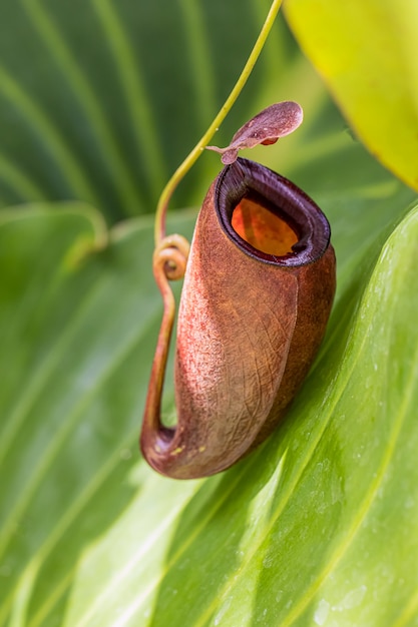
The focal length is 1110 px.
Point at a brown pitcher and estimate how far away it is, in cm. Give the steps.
Position in the image: (243, 321)
Edges: (194, 477), (285, 179)
Size in pixels = √((285 - 194)² + (477 - 179)²) = 312 px
Physical size ≈ 10.2 cm
Depth = focal length · physical size / size in pixels = 1110 · 10.2 / 312 = 36.3 cm
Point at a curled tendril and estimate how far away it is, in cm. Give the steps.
Position in the image: (162, 274)
Edges: (154, 427), (174, 234)
Size in pixels = √((174 - 154)² + (427 - 234)²) = 194 px
Physical size ≈ 6.9 cm
Depth = focal length · physical size / size in pixels = 1110 · 6.9 / 194 = 39.5 cm
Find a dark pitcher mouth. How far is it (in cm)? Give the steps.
Position in the image: (270, 215)
Edges: (219, 176), (321, 255)
Size in pixels = √((321 - 219)² + (255 - 176)²) = 129 px
Physical size ≈ 4.3 cm
Depth = focal length · physical size / size in pixels = 1110 · 4.3 / 129 = 37.0 cm
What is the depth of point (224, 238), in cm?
34.9
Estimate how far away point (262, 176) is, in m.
0.371
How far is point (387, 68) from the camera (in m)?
0.325
